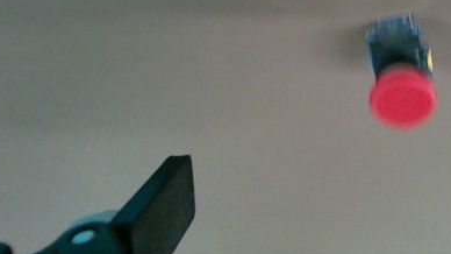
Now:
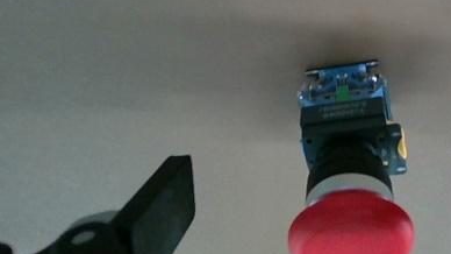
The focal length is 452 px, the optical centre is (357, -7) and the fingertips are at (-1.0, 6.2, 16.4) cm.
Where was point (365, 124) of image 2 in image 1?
[408, 45]
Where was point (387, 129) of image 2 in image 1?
[421, 49]
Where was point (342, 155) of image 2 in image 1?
[395, 58]
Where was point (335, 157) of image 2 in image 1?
[391, 60]
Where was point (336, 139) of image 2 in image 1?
[391, 54]
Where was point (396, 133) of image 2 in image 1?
[426, 52]
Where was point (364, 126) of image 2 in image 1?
[407, 46]
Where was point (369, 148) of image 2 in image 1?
[410, 57]
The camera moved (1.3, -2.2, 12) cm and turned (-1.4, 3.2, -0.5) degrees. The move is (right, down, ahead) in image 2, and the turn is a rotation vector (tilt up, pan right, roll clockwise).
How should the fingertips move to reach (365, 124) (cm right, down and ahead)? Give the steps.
Match in image 1: (408, 45)
Lens distortion: small
Without the rotation = (408, 45) rotated by (1.4, -3.2, 0.5) degrees = (382, 34)
Parallax in y = 34 − 124 = -90 px
Pixels from centre = 34 − (-7) = 41 px
Depth = (focal length × move down − pixels from centre × move ahead) / parallax = (452 × (-2.2) − 41 × 12) / (-90) = (-994.4 − 492) / (-90) = -1486.4 / (-90) = 16.5 cm
Right of the camera = (x − centre x) × depth / focal length = (365 − 357) × 16.5 / 452 = 0.3 cm
Down from the camera = (y − centre y) × depth / focal length = (124 − (-7)) × 16.5 / 452 = 4.8 cm
From the fingertips = (right, down, depth) − fingertips = (0.3, 4.8, 16.5) − (-1.0, 6.2, 16.4) = (1.3, -1.4, 0.1) cm
Would closing now pinch that exact spot? maybe
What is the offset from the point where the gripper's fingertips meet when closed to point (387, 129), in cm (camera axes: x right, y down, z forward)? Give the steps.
Match in image 1: (421, 49)
Lens distortion: small
Without the rotation = (421, 49) rotated by (1.4, -3.2, 0.5) degrees = (395, 38)
Parallax in y = 38 − 129 = -91 px
Pixels from centre = 38 − (-7) = 45 px
Depth = (focal length × move down − pixels from centre × move ahead) / parallax = (452 × (-2.2) − 45 × 12) / (-91) = (-994.4 − 540) / (-91) = -1534.4 / (-91) = 16.9 cm
Right of the camera = (x − centre x) × depth / focal length = (387 − 357) × 16.9 / 452 = 1.1 cm
Down from the camera = (y − centre y) × depth / focal length = (129 − (-7)) × 16.9 / 452 = 5.1 cm
From the fingertips = (right, down, depth) − fingertips = (1.1, 5.1, 16.9) − (-1.0, 6.2, 16.4) = (2.1, -1.1, 0.5) cm
Would closing now pinch that exact spot? maybe
